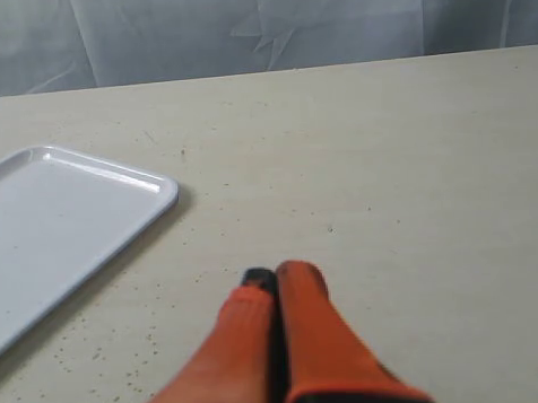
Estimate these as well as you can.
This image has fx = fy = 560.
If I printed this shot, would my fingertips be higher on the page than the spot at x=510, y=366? Yep.
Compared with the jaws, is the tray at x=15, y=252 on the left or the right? left
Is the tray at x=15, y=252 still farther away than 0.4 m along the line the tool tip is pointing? Nope.
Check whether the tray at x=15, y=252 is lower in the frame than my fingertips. Nope.
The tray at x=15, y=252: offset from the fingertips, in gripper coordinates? Left 0.183 m, down 0.129 m, forward 0.257 m.
